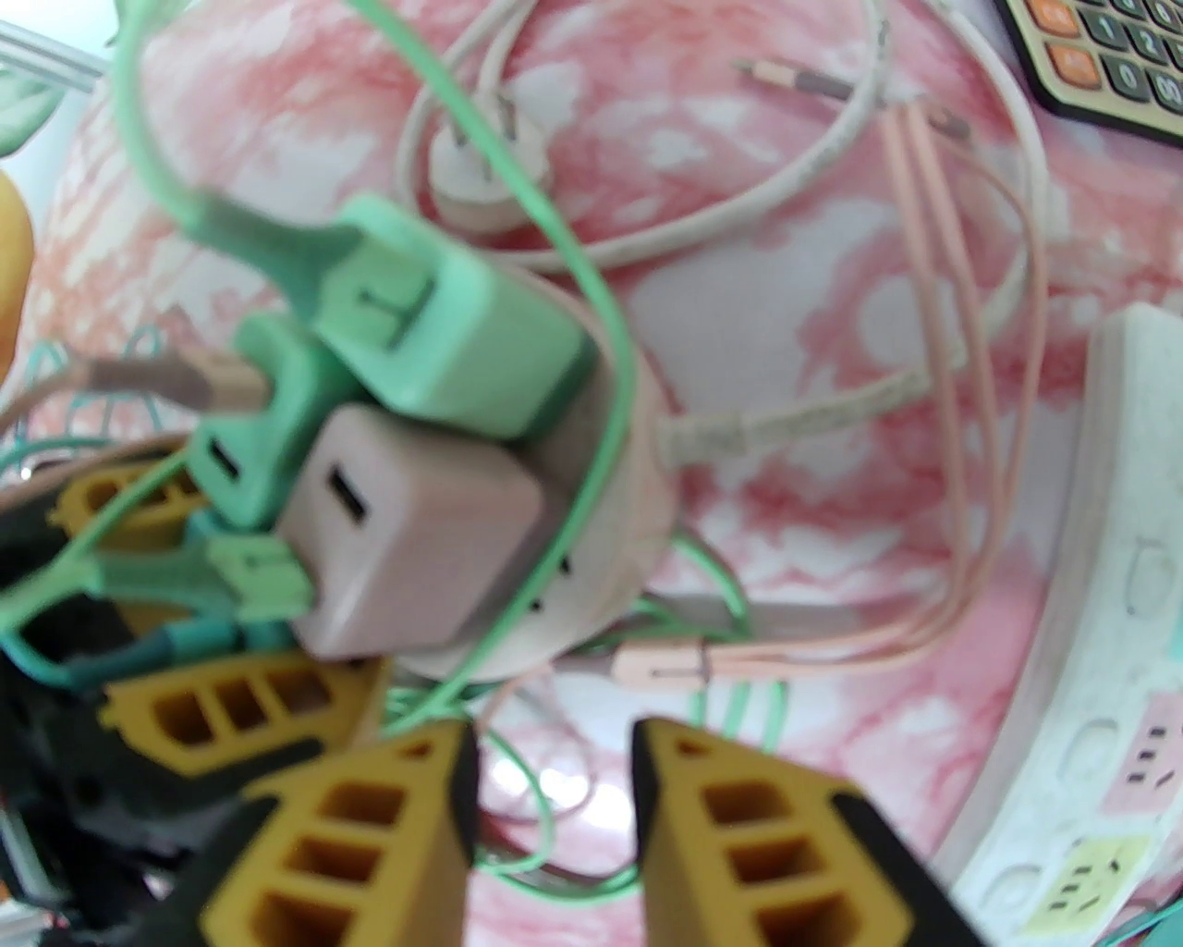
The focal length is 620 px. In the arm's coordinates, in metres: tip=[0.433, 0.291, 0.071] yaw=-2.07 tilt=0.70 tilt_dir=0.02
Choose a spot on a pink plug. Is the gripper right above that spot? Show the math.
Pink plug: pixel (408, 537)
Going straight down, the gripper lands at: (652, 677)
Offset right in the image ≈ -0.019 m
Offset up in the image ≈ 0.035 m
Image right, in the arm's axes = (cos(yaw), sin(yaw)) = (cos(-2.07), sin(-2.07)) = (-0.479, -0.878)
Image up, in the arm's axes = (-sin(yaw), cos(yaw)) = (0.878, -0.479)
Move = offset right * image right + offset up * image up = -0.019 * (-0.479, -0.878) + 0.035 * (0.878, -0.479) = (0.040, 0.000) m
New position = tip + move = (0.433, 0.291) + (0.040, 0.000) = (0.473, 0.291) m
Length of the move = sqrt(0.040^2 + 0.000^2) = 0.040 m
Lined up (within 0.02 m)? 0.040 >= 0.02, so no
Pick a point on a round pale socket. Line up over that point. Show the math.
Round pale socket: pixel (591, 592)
Going straight down, the gripper lands at: (652, 677)
Offset right in the image ≈ -0.004 m
Offset up in the image ≈ 0.024 m
Image right, in the arm's axes = (cos(yaw), sin(yaw)) = (cos(-2.07), sin(-2.07)) = (-0.479, -0.878)
Image up, in the arm's axes = (-sin(yaw), cos(yaw)) = (0.878, -0.479)
Move = offset right * image right + offset up * image up = -0.004 * (-0.479, -0.878) + 0.024 * (0.878, -0.479) = (0.023, -0.008) m
New position = tip + move = (0.433, 0.291) + (0.023, -0.008) = (0.456, 0.283) m
Length of the move = sqrt(0.023^2 + (-0.008)^2) = 0.024 m
Lined up before the move (within 0.02 m)? 0.024 >= 0.02, so no
